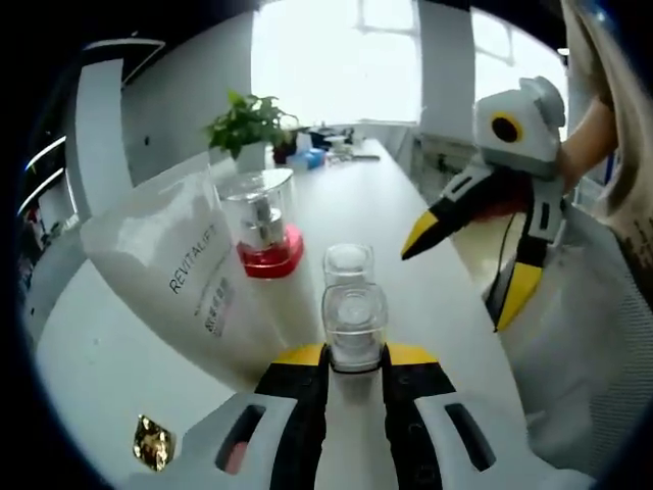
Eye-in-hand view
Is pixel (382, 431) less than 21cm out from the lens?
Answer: Yes
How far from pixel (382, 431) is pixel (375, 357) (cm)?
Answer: Around 10.1cm, point to point.
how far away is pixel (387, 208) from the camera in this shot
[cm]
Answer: The camera is 45.0cm from pixel (387, 208).
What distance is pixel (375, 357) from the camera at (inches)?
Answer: Estimated at 3.7in.
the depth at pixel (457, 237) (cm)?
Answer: The camera is 164.8cm from pixel (457, 237).
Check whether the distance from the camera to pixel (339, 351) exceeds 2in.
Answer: Yes
